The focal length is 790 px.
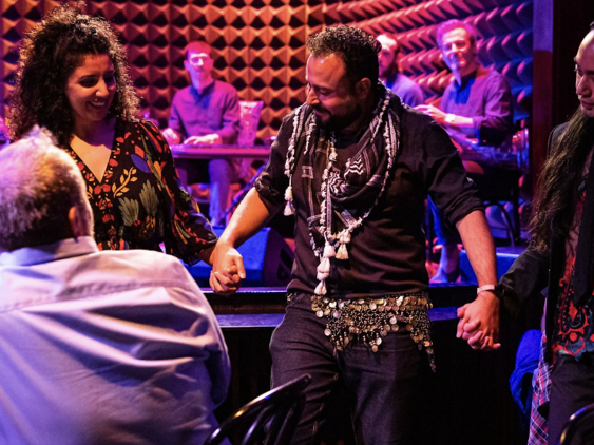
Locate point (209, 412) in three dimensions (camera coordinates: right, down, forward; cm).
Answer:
(-17, 37, 156)

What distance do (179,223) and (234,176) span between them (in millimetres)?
4112

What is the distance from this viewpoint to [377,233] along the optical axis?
2164 mm

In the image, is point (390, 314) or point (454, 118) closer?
point (390, 314)

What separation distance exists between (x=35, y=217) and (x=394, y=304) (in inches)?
42.1

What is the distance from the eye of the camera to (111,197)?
2313 millimetres

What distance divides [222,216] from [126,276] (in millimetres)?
5046

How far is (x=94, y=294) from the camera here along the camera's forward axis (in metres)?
1.37

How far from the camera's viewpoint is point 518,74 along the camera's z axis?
6471mm

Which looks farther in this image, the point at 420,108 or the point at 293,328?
the point at 420,108

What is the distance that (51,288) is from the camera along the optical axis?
4.40 feet

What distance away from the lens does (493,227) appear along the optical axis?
6110mm

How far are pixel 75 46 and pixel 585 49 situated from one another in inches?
56.0

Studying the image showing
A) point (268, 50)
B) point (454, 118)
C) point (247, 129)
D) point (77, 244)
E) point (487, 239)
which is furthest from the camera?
point (268, 50)

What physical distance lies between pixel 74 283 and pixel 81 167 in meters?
1.03

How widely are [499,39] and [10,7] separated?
5.14 m

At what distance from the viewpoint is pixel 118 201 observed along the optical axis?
91.2 inches

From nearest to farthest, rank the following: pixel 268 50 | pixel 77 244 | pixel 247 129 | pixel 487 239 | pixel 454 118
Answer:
pixel 77 244, pixel 487 239, pixel 454 118, pixel 247 129, pixel 268 50

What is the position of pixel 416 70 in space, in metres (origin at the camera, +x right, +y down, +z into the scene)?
(1.23, -1.58, 8.15)

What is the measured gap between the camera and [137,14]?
29.2 ft

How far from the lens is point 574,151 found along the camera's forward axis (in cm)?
209

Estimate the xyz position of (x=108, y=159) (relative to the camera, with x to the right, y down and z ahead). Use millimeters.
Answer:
(-555, -185, 2359)

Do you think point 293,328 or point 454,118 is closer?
point 293,328
